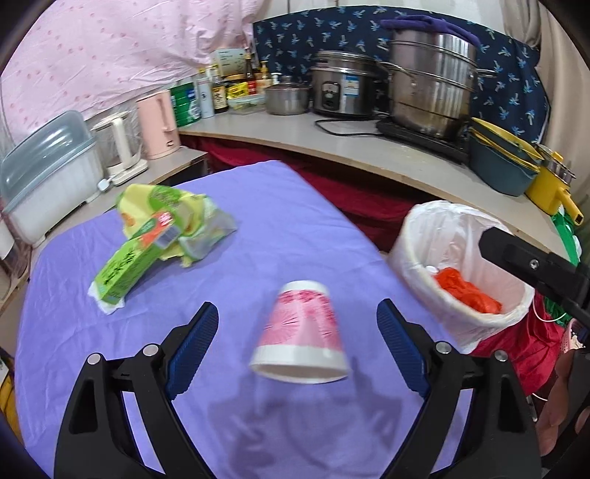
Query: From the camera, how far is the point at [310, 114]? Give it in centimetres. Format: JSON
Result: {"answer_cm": 76.6}
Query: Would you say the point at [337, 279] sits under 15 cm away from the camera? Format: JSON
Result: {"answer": false}
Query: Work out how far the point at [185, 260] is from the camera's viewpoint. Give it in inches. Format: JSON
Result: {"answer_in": 10.3}
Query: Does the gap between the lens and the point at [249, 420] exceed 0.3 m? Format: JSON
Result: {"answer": false}
